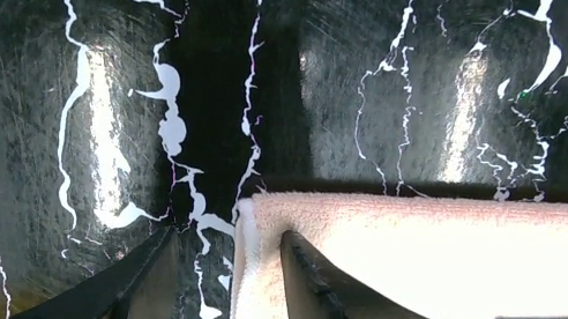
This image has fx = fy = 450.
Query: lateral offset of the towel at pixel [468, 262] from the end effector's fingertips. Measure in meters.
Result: Right by 0.083 meters.
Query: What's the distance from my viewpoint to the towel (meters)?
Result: 0.155 meters.
